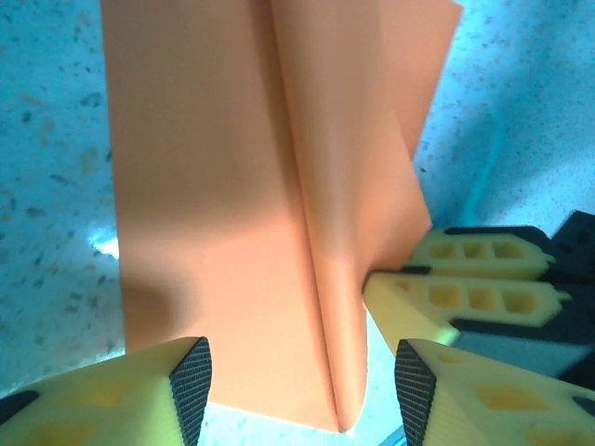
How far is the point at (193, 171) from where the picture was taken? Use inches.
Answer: Approximately 3.2 in
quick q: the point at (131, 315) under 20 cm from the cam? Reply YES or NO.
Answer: YES
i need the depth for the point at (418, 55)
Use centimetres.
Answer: Approximately 10.9 cm
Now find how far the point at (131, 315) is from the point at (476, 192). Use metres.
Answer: Approximately 0.163 m
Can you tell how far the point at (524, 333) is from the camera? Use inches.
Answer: Approximately 4.2 in
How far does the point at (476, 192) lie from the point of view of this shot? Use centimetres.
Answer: Approximately 18.0 cm
